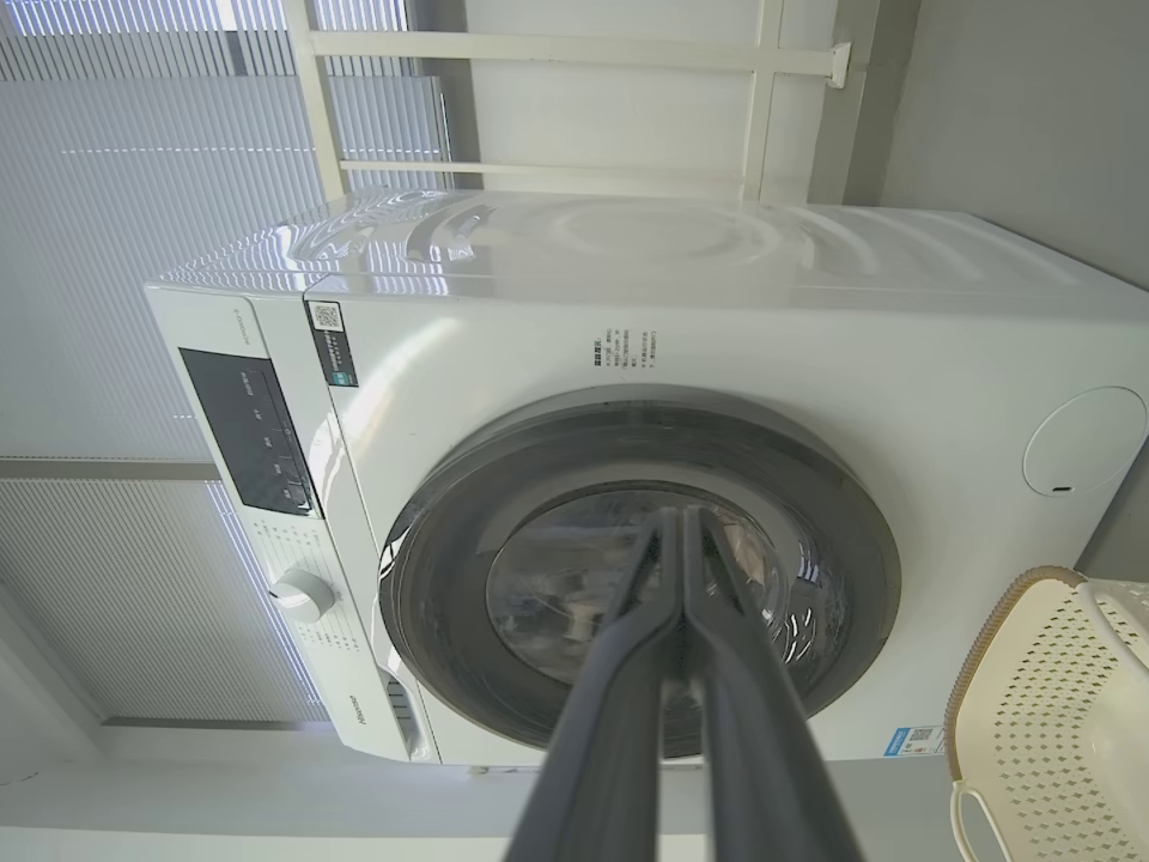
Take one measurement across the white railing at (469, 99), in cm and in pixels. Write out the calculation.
True span ≈ 79.0 cm
Endpoints: (304, 99), (771, 99)
Span in the image = 771 - 304 = 467 px
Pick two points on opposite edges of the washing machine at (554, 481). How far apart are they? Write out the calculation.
True span ≈ 75.9 cm
Endpoints: (219, 467), (1106, 505)
Span in the image = √((1106 - 219)² + (505 - 467)²) = 888 px
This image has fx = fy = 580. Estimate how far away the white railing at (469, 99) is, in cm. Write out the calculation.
Distance from the camera = focal length · true span / span in the image = 580 · 79.0 / 467 = 98.1 cm
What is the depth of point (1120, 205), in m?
0.524
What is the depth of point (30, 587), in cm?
153.5
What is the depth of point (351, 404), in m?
0.428
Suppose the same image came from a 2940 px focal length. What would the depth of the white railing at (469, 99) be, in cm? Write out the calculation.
Distance from the camera = focal length · true span / span in the image = 2940 · 79.0 / 467 = 497.3 cm
